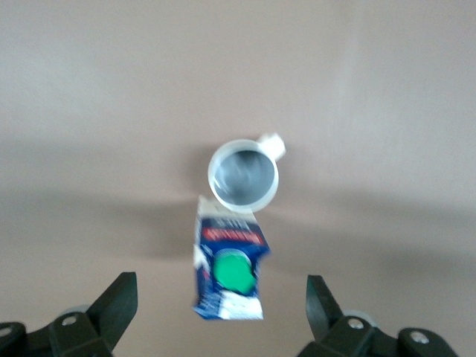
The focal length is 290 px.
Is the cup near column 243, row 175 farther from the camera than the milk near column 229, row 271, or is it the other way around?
the cup
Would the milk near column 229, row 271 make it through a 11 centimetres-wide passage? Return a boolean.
true
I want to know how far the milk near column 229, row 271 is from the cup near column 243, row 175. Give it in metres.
0.20 metres
